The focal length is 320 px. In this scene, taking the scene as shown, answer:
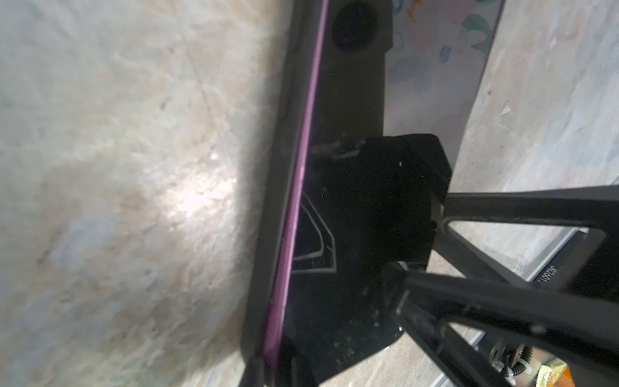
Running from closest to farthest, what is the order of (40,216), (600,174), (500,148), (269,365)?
(40,216) < (269,365) < (500,148) < (600,174)

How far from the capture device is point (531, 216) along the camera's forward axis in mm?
122

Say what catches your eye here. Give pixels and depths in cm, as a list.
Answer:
- dark phone case (288, 153): 8.3 cm

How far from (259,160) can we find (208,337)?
5.1 centimetres

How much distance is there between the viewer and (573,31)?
0.184 metres

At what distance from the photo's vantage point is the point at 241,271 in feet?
0.301

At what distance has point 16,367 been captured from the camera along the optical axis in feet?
0.199

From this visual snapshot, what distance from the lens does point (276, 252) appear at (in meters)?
0.090

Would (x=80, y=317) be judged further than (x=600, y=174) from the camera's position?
No

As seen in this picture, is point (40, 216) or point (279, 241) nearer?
point (40, 216)

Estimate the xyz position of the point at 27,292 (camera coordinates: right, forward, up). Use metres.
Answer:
(-0.056, 0.058, -0.018)

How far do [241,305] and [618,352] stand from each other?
8.7 centimetres

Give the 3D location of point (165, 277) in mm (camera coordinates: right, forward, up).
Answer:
(-36, 76, -20)

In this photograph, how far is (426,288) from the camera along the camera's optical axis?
0.300 feet

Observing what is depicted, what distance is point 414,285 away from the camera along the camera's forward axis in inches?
3.65

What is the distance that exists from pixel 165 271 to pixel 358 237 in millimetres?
59

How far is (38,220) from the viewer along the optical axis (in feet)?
0.180
